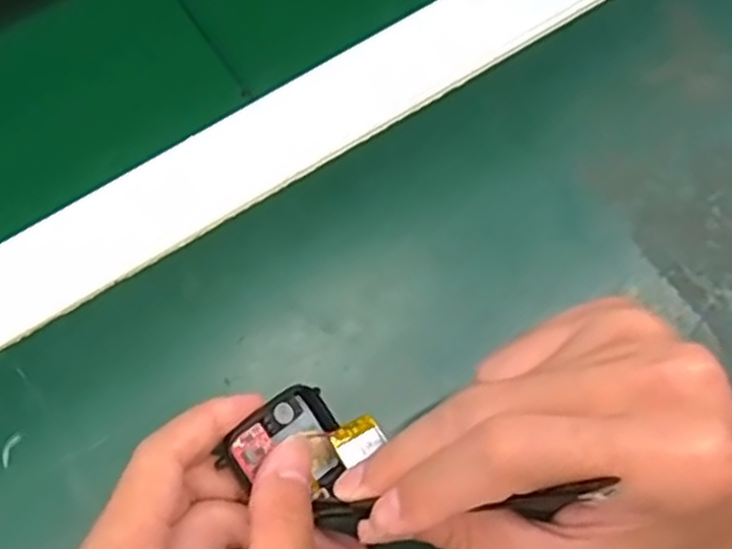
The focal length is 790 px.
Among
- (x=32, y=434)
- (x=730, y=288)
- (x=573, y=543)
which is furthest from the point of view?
(x=730, y=288)

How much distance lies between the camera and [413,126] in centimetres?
35.3

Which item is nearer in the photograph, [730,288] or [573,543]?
[573,543]

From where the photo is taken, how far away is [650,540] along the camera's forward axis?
22.5 cm

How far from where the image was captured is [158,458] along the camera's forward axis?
23.1cm

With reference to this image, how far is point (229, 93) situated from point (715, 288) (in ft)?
0.728

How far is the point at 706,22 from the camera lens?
39.7 cm

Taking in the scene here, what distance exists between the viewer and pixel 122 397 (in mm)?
298

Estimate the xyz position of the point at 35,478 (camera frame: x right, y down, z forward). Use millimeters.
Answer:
(-125, 77, 279)

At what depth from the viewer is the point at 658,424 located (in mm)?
204

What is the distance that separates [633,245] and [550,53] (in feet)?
0.315

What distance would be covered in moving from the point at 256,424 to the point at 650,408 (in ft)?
0.415

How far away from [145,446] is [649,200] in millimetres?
237

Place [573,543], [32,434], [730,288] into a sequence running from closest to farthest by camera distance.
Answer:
1. [573,543]
2. [32,434]
3. [730,288]

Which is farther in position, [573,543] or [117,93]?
[117,93]

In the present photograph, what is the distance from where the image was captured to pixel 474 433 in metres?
0.204

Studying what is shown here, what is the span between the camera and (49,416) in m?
0.289

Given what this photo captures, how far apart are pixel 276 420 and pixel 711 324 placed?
0.607ft

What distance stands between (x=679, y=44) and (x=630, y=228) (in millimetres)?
97

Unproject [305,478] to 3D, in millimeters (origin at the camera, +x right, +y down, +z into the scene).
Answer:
(-21, 68, 256)

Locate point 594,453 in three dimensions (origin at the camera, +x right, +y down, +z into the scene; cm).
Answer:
(5.4, 4.4, 19.8)

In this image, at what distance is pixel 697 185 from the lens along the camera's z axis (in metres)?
0.363

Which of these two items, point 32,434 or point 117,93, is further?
point 117,93
